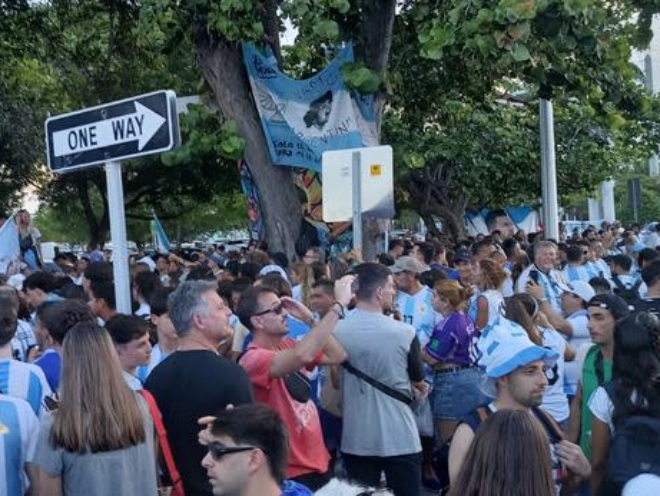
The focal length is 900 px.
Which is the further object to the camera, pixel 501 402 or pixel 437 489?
pixel 437 489

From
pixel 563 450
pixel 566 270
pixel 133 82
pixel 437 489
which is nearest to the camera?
pixel 563 450

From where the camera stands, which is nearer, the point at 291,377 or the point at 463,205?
the point at 291,377

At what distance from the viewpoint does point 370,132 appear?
12087 millimetres

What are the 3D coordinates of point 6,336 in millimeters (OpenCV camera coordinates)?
(-1758, 479, 4767)

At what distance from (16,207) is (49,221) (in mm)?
38512

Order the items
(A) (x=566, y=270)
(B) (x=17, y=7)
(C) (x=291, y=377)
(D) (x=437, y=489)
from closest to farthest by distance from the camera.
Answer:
1. (C) (x=291, y=377)
2. (D) (x=437, y=489)
3. (A) (x=566, y=270)
4. (B) (x=17, y=7)

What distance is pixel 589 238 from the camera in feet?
56.6

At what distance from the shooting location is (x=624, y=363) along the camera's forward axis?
4.51 meters

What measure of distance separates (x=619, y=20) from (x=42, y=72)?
14593mm

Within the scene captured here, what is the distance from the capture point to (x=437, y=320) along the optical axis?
791 centimetres

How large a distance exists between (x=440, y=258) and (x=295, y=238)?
81.9 inches

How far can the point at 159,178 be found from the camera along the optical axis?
29.2 m

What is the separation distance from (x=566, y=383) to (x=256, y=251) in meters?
4.92

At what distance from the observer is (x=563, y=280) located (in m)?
10.0

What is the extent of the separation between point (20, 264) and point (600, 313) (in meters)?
9.46

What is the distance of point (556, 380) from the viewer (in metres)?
6.27

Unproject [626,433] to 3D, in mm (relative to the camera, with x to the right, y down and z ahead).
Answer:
(1339, 841, 4193)

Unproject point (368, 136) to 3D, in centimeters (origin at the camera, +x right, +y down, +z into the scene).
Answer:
(51, -148, 1207)

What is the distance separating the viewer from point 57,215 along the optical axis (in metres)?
44.2

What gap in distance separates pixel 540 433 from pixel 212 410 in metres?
1.75

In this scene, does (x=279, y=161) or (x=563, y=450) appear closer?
(x=563, y=450)

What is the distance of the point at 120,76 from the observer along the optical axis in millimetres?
25634
